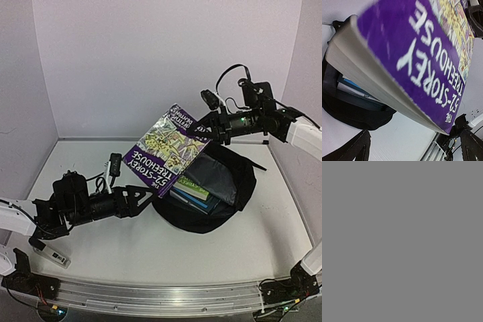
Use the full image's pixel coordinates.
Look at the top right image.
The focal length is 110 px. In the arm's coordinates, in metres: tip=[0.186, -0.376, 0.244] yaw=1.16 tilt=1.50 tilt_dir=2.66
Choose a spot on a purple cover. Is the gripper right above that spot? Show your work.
Purple cover: at (430, 60)
Spot straight below the gripper: (417, 136)
Error right in the picture ≈ -0.045 m, after correcting for the viewing angle (in raw pixels, the point is right of the landing spot)
Error up in the picture ≈ 0.005 m
Picture right, in the arm's axes = (cos(yaw), sin(yaw)) = (cos(1.16), sin(1.16)) = (0.399, 0.917)
Picture up, in the arm's axes = (-sin(yaw), cos(yaw)) = (-0.917, 0.399)
Move = error right × picture right + error up × picture up = -0.045 × (0.399, 0.917) + 0.005 × (-0.917, 0.399) = (-0.023, -0.039) m
Target = tip + move = (0.186, -0.376) + (-0.023, -0.039) = (0.163, -0.415) m
Length of the move = √((-0.023)² + (-0.039)²) = 0.045 m
Lined up (within 0.02 m)? 0.045 ≥ 0.02, so no
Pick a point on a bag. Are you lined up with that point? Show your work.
Bag: at (343, 107)
Spot straight below the gripper: (417, 136)
Error right in the picture ≈ -0.064 m
Error up in the picture ≈ 0.095 m
Picture right, in the arm's axes = (cos(yaw), sin(yaw)) = (cos(1.16), sin(1.16)) = (0.399, 0.917)
Picture up, in the arm's axes = (-sin(yaw), cos(yaw)) = (-0.917, 0.399)
Move = error right × picture right + error up × picture up = -0.064 × (0.399, 0.917) + 0.095 × (-0.917, 0.399) = (-0.113, -0.021) m
Target = tip + move = (0.186, -0.376) + (-0.113, -0.021) = (0.073, -0.397) m
Length of the move = √((-0.113)² + (-0.021)²) = 0.115 m
Lined up (within 0.02 m)? 0.115 ≥ 0.02, so no
